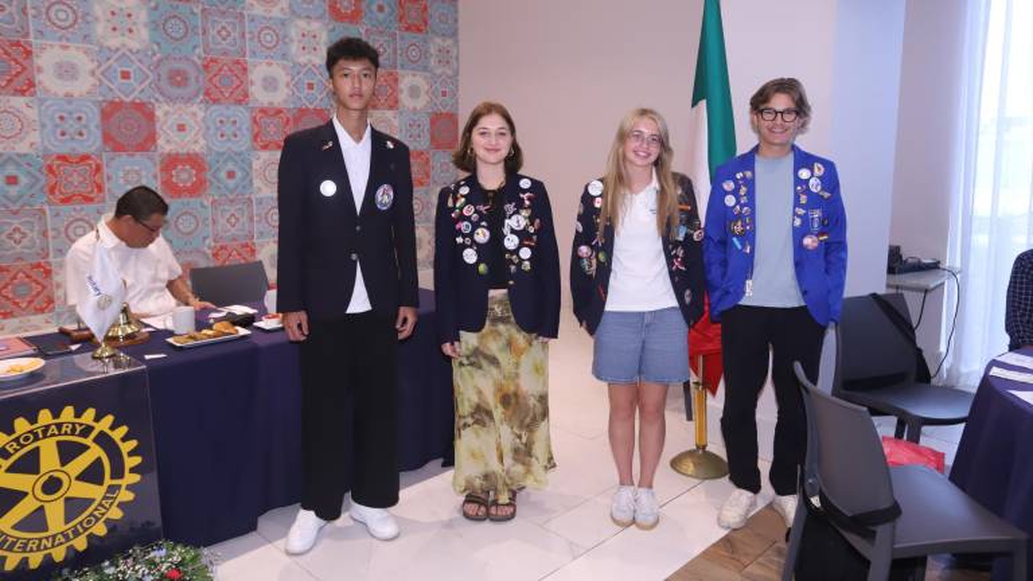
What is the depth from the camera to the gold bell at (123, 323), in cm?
265.0
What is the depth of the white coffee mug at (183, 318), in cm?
273.8
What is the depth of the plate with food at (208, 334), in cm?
268.4
